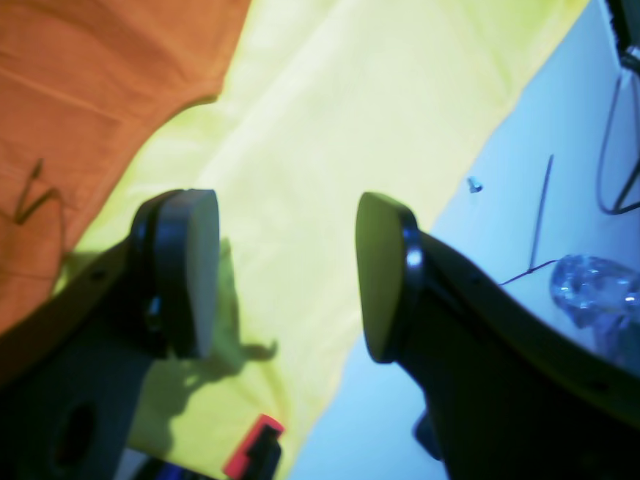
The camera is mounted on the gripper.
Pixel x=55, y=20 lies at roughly 18.3 cm from the camera.
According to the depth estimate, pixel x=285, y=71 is 26.9 cm from the camera.
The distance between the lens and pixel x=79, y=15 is 18.9 cm.
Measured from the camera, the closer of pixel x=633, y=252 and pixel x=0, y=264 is pixel x=0, y=264.
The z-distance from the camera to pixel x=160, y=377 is 26.6 cm.
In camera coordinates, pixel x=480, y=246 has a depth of 45.6 cm.
